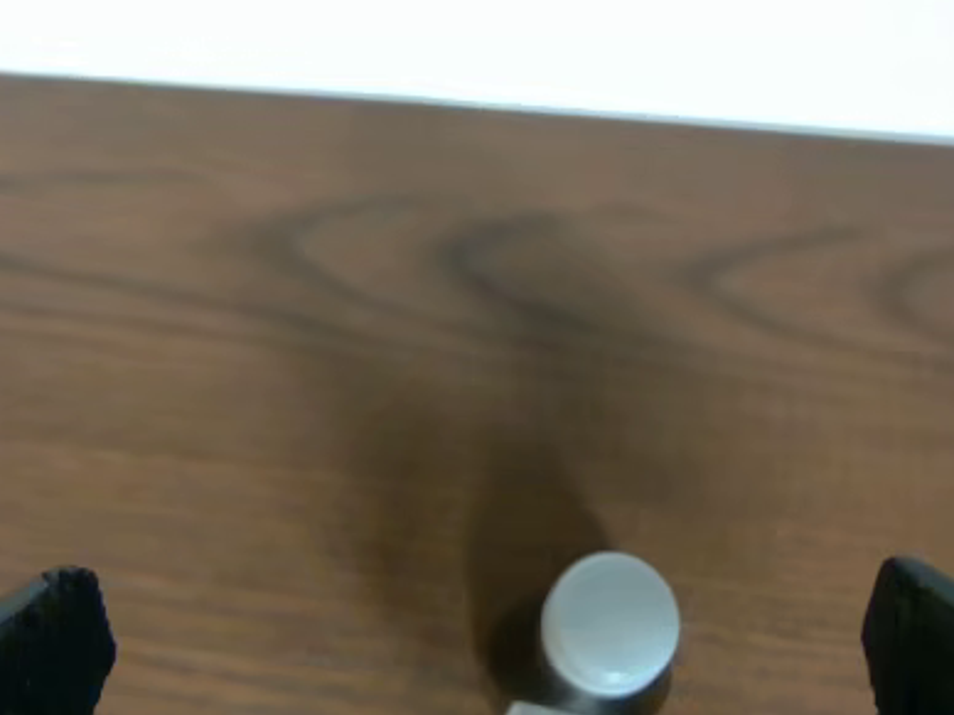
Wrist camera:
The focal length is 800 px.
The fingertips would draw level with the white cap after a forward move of 64 mm.
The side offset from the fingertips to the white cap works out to 34 mm right.
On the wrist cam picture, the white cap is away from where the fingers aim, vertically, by 69 mm down.
